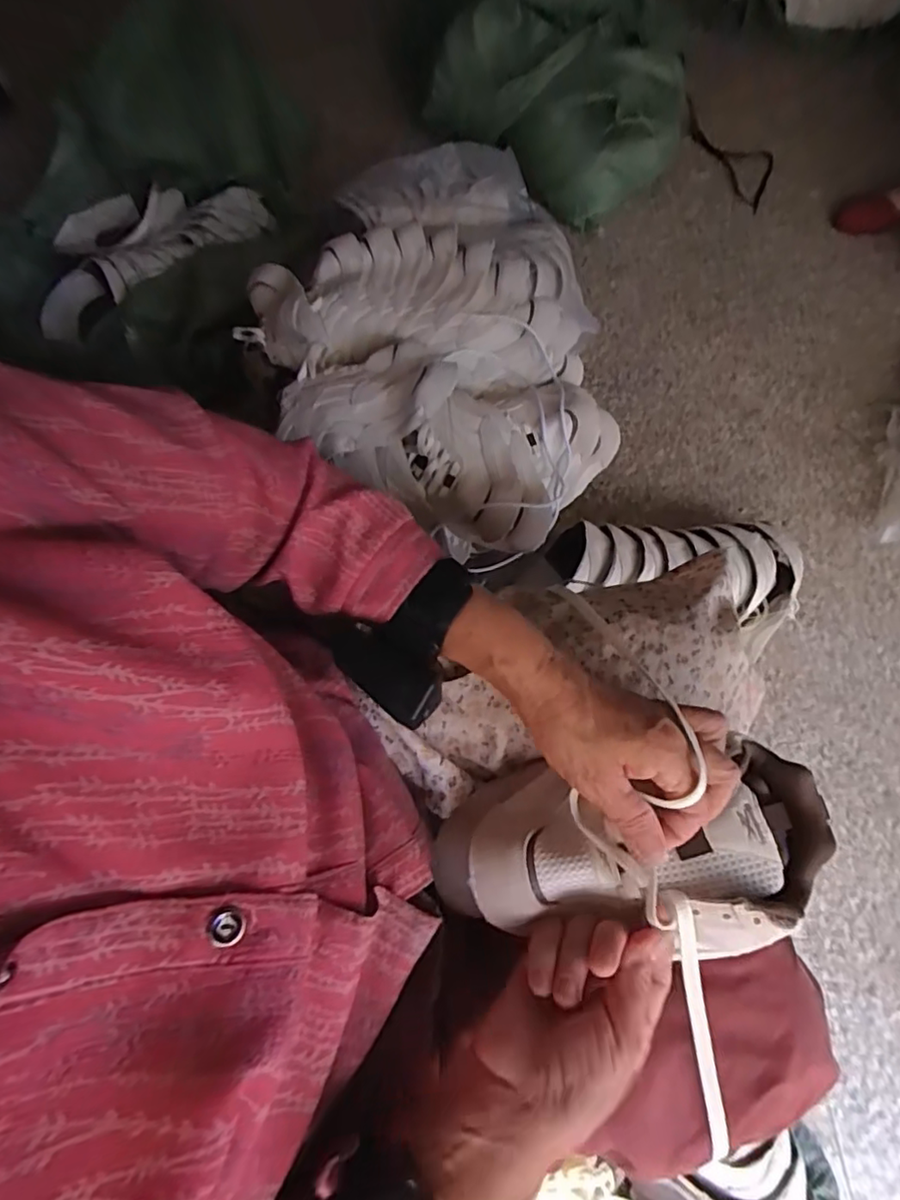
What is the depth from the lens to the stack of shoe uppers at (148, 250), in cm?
88.5
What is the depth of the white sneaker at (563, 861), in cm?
36.3
